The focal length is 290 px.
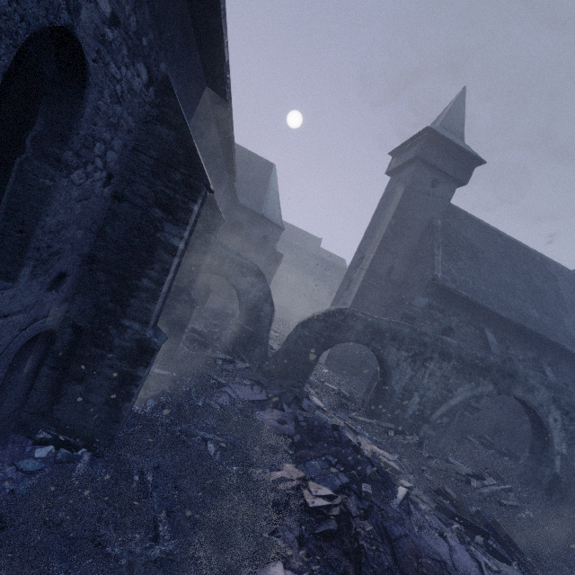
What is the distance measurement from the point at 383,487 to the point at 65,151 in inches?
345

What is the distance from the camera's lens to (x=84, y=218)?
4.05 meters

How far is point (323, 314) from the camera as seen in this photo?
11039 millimetres

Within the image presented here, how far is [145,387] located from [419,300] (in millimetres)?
13287

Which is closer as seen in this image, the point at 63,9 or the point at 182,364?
the point at 63,9

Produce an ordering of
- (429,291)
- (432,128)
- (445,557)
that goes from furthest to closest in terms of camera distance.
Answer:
1. (432,128)
2. (429,291)
3. (445,557)

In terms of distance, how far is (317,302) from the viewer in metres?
38.0

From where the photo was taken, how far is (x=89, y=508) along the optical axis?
3736 mm

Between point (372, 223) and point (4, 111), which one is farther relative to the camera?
point (372, 223)

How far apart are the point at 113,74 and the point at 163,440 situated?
5731 millimetres

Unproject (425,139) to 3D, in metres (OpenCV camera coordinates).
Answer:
(8.09, -8.67, 16.88)

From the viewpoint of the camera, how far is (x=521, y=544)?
7.75 metres

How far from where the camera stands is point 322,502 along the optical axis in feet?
17.5

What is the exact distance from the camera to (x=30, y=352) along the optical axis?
13.8 ft

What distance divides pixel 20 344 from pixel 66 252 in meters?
1.36

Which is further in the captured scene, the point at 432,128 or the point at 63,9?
the point at 432,128

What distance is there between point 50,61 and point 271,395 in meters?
8.88

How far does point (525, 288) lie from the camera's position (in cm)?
1802

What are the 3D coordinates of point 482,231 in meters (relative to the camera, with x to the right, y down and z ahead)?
(13.09, -3.78, 19.34)

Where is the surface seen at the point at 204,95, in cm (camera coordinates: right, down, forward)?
(-182, -421, 631)

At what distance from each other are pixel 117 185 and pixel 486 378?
13.9 m

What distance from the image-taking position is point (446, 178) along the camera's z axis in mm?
17578

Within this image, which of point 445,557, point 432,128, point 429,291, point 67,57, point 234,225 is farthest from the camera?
point 234,225
